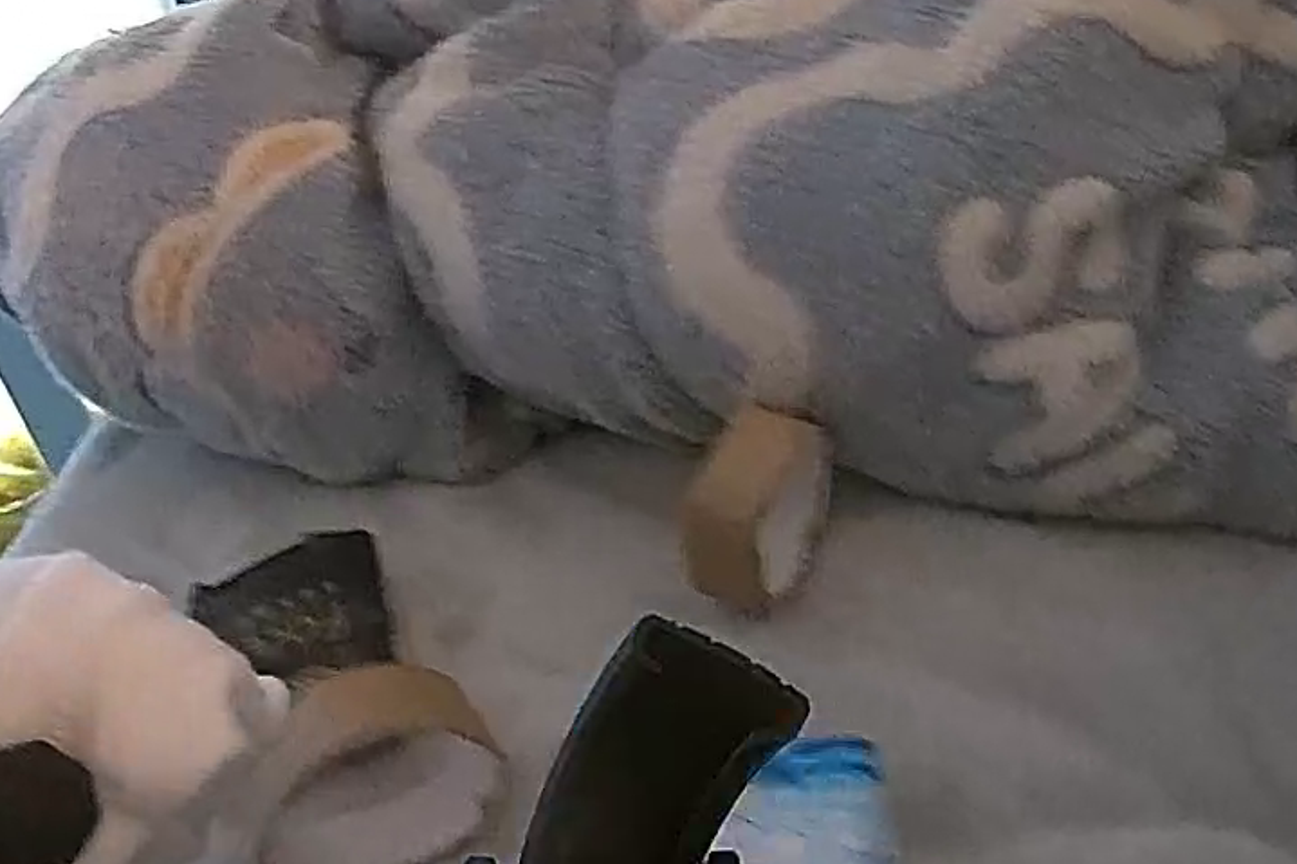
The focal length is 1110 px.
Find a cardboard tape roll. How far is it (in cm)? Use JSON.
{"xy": [758, 500], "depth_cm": 24.0}
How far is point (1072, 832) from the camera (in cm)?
20.7
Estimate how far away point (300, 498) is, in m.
0.35
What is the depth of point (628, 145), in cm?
26.7
